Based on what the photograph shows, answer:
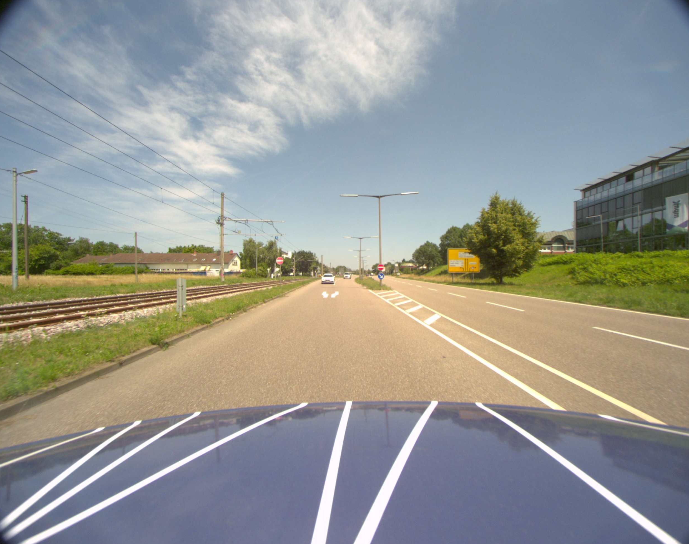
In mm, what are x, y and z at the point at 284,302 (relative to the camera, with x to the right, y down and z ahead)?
(-3539, 1792, 15021)

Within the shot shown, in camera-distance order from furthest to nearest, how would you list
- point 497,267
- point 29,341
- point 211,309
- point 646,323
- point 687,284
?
1. point 497,267
2. point 687,284
3. point 211,309
4. point 646,323
5. point 29,341

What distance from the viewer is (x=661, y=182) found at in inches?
1199

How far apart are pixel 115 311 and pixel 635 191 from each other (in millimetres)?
55237

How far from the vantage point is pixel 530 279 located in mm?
30680

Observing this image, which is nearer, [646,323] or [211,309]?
[646,323]

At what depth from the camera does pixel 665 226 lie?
88.0 ft

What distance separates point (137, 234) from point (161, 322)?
33571mm

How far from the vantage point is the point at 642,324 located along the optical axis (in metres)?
7.31

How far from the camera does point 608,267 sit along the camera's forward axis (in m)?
22.9

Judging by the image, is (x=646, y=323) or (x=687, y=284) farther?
(x=687, y=284)

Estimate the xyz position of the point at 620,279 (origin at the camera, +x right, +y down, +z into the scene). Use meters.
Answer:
(22.68, 0.63, 20.24)

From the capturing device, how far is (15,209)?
54.5 ft

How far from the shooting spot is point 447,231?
60.6 m

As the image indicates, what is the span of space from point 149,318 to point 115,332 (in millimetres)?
1728

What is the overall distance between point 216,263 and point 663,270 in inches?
2941

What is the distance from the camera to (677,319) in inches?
295

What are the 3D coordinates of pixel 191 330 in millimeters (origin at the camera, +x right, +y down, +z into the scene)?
(-4228, 1625, 7066)

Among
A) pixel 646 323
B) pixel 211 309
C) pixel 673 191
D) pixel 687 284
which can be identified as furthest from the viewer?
pixel 673 191

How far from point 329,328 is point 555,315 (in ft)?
26.9

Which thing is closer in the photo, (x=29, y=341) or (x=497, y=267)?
(x=29, y=341)

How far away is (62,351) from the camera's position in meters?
4.83

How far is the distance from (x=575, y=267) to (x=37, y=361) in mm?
36794
